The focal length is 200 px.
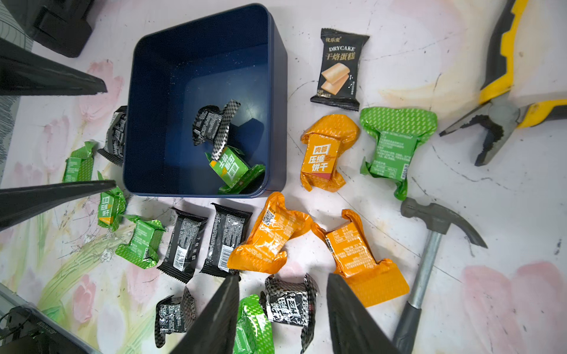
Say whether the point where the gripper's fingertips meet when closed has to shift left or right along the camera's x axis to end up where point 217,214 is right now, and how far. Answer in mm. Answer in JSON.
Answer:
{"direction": "left", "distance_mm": 76}

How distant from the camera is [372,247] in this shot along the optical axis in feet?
0.663

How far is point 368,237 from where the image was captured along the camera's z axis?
0.204m

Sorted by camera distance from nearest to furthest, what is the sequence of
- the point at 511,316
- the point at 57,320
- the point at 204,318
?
1. the point at 204,318
2. the point at 511,316
3. the point at 57,320

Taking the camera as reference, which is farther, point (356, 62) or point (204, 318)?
point (356, 62)

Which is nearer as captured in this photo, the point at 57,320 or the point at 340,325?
the point at 340,325

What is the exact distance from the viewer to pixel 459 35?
197 millimetres

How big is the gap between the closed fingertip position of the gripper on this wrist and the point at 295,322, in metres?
0.135

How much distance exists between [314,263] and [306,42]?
0.244 m

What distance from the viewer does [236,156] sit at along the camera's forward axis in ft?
0.768

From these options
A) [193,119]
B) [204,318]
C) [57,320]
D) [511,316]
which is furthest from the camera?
[57,320]

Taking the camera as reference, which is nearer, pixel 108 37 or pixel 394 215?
pixel 394 215

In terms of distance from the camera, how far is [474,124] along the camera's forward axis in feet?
0.611

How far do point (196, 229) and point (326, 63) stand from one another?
0.781 feet

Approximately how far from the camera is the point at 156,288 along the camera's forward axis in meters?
0.276

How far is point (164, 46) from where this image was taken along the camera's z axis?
26.2 cm

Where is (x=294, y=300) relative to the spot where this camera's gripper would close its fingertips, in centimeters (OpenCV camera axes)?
(1.4, 6.9, 10.6)

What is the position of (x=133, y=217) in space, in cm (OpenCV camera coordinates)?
(-20.7, 5.7, 27.9)

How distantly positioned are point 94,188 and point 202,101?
0.180 meters

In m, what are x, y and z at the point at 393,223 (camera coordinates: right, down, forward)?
(0.113, 0.046, 0.199)

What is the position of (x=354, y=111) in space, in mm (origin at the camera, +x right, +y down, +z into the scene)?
(82, -65, 220)

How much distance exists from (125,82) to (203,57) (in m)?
0.162

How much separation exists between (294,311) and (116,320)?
282 mm

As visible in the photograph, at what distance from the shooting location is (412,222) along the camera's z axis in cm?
19.4

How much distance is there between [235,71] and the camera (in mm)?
268

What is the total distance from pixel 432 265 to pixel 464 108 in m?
0.142

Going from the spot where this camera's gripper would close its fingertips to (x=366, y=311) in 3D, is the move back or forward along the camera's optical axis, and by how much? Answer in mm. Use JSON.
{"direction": "back", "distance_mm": 26}
